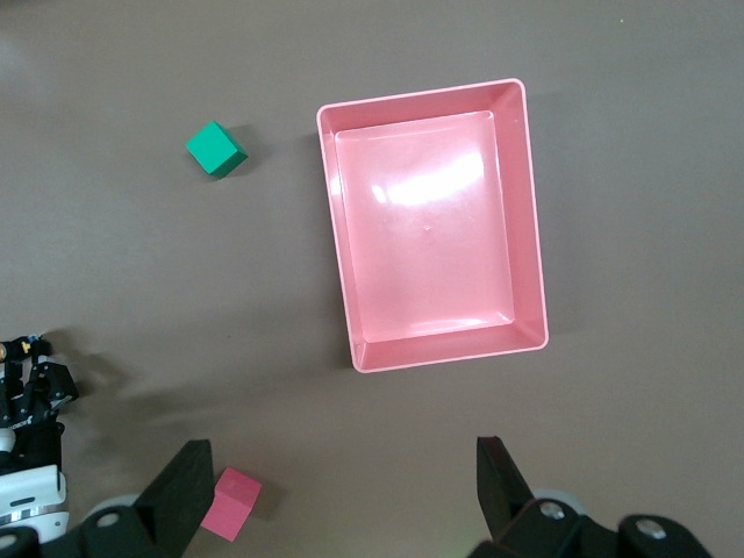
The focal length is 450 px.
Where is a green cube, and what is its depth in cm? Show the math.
Pixel: (217, 150)
Edge pixels: (200, 131), (232, 170)
Span in pixels = √((232 − 200)² + (170 − 131)²) = 50 px
True span ≈ 6.3 cm
Depth = focal length × true span / span in pixels = 450 × 6.3 / 50 = 56.7 cm
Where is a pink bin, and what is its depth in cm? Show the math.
Pixel: (529, 222)
Edge pixels: (419, 93), (456, 359)
Span in pixels = √((456 − 419)² + (359 − 93)²) = 269 px
True span ≈ 32.7 cm
Depth = focal length × true span / span in pixels = 450 × 32.7 / 269 = 54.7 cm
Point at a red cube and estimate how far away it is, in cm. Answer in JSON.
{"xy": [234, 503], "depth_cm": 63.0}
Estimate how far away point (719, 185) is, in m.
0.62
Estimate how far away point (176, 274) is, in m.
0.64
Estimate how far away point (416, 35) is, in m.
0.60
